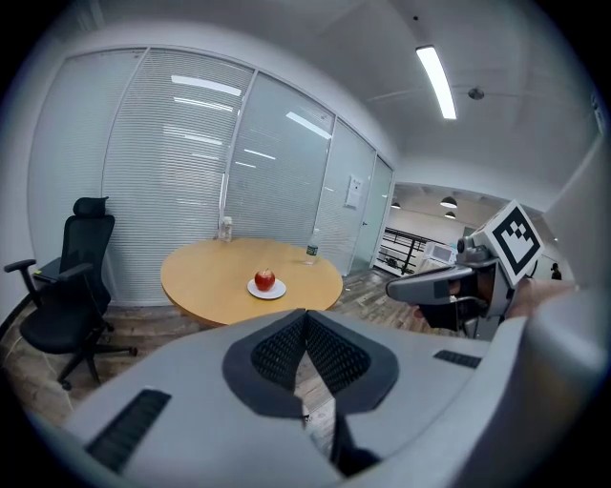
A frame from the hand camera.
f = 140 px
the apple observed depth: 51 cm
